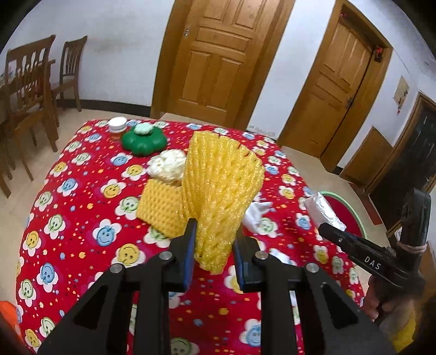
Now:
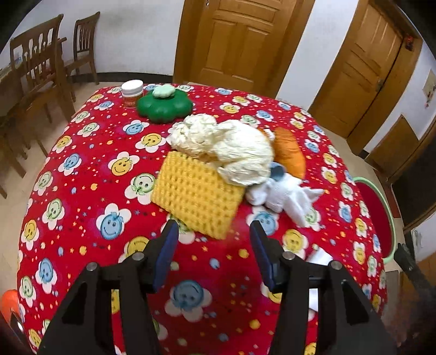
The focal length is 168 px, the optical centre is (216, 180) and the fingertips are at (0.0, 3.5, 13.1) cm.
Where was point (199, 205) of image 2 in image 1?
[172, 218]
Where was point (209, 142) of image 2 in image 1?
[179, 171]
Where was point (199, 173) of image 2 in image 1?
[171, 194]
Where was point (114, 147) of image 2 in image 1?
[104, 175]
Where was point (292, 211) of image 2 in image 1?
[245, 221]
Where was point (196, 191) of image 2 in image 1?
[169, 208]
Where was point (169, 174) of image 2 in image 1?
[149, 196]
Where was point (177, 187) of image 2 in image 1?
[155, 205]
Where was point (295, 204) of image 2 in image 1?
[247, 215]
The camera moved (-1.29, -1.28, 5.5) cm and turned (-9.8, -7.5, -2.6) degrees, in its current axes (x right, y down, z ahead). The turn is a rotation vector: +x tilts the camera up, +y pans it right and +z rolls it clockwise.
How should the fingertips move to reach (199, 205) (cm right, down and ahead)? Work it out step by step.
Match in image 1: (172, 218)
Lens distortion: small
With the camera's turn undone = (172, 218) rotated by (9.8, 7.5, 2.6) degrees = (195, 187)
Parallax in y = 187 - 205 = -18 px
Pixels from centre = 187 - 180 = 7 px
Depth = (focal length · move down - pixels from centre · move ahead) / parallax = (168 · (-1.28) - 7 · 5.5) / (-18) = (-215.04 - 38.5) / (-18) = -253.54 / (-18) = 14.1 cm
Right of the camera = (x - centre x) · depth / focal length = (199 - 216) · 14.1 / 168 = -1.4 cm
Down from the camera = (y - centre y) · depth / focal length = (205 - 180) · 14.1 / 168 = 2.1 cm
Offset = (right, down, depth) - fingertips = (-1.4, 2.1, 14.1) - (0.0, 3.5, 13.1) = (-1.4, -1.4, 1.0) cm
Between the fingers? maybe
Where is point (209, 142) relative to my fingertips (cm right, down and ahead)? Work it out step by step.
Match in image 1: (179, 171)
Lens distortion: small
With the camera's turn undone = (179, 171) rotated by (9.8, 7.5, 2.6) degrees = (202, 141)
Parallax in x = 202 - 209 = -7 px, too small to triangulate
Depth by eye ≈ 14.4 cm
Right of the camera = (x - centre x) · depth / focal length = (209 - 216) · 14.4 / 168 = -0.6 cm
Down from the camera = (y - centre y) · depth / focal length = (142 - 180) · 14.4 / 168 = -3.3 cm
Offset = (right, down, depth) - fingertips = (-0.6, -3.3, 14.4) - (0.0, 3.5, 13.1) = (-0.6, -6.8, 1.3) cm
Between the fingers? no
